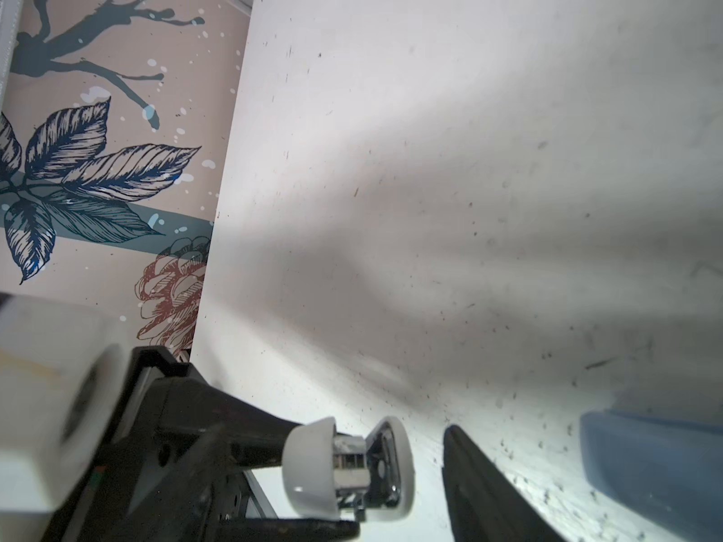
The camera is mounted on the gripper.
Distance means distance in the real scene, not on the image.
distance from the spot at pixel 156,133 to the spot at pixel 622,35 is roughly 26.8 in
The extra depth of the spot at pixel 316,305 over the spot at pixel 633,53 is 5.6 in.
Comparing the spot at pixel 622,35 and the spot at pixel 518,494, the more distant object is the spot at pixel 622,35.
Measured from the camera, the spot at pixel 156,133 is 22.0 in away.
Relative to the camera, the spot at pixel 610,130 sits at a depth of 5.4 in.
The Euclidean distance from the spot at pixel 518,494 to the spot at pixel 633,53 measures 6.5 in.
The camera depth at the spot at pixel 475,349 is 6.6 in.
